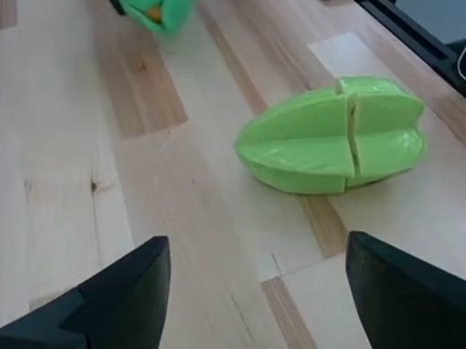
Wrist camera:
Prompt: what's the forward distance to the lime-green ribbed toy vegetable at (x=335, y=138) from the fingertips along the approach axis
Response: 6.7cm

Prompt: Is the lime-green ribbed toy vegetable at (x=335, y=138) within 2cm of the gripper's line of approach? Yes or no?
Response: no

